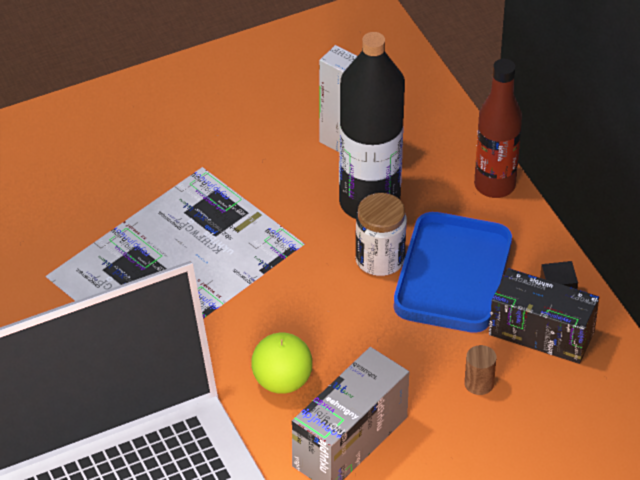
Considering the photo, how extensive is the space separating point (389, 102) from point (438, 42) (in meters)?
1.652

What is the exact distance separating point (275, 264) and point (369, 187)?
0.554 feet

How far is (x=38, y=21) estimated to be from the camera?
502.1 centimetres

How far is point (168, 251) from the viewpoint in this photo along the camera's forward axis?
3.479m

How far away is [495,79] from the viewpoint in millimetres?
3404

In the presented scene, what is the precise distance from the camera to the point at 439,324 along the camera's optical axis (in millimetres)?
3386

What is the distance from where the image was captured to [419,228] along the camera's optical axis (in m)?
3.503

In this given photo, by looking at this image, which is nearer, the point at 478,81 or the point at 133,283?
the point at 133,283

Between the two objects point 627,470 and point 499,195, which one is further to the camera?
point 499,195

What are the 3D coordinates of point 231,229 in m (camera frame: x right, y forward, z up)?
(-0.124, 3.507, 0.015)

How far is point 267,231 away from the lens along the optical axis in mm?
3505

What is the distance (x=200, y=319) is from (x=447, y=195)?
1.629ft

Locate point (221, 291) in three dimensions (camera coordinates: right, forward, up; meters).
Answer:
(-0.135, 3.430, -0.071)

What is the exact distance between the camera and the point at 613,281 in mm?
3985

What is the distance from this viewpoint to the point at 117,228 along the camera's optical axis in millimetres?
3508

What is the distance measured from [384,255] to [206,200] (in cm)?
29.3

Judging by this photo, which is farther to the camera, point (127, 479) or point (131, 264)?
point (131, 264)
